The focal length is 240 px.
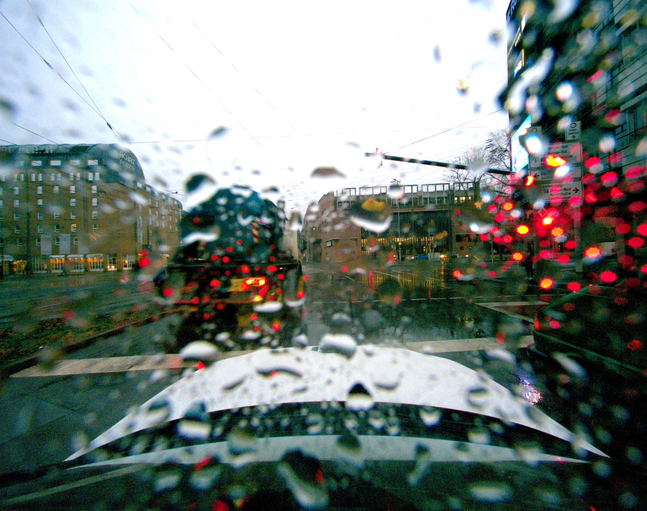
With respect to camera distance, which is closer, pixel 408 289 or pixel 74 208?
pixel 408 289

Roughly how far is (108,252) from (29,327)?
61471mm

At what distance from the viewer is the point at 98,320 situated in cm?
634

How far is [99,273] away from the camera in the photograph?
4812 cm

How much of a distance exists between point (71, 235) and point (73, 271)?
303 inches

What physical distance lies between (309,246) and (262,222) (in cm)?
6556

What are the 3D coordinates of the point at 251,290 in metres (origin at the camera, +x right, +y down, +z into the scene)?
(-1.67, 0.78, 5.27)

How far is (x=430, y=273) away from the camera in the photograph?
104 ft

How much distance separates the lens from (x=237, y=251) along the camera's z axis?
641cm

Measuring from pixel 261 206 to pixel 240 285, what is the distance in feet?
7.06

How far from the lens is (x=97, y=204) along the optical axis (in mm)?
52702

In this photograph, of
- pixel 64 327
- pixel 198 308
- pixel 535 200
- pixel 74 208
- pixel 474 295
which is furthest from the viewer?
pixel 74 208

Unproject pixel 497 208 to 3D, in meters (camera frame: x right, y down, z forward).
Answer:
(9.25, -2.45, 13.18)

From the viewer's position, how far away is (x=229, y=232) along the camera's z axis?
619 centimetres

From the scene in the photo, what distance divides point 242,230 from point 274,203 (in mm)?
1078

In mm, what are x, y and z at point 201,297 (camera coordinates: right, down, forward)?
(-2900, 972, 5560)

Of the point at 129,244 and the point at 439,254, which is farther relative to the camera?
the point at 129,244

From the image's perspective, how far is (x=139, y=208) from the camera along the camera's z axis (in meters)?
60.8

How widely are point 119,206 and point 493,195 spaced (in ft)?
224

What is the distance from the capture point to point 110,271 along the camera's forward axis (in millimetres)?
53349

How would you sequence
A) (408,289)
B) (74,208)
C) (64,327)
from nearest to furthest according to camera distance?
(64,327), (408,289), (74,208)

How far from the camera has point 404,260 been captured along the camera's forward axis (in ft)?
137

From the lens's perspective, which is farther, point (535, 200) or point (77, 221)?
point (77, 221)
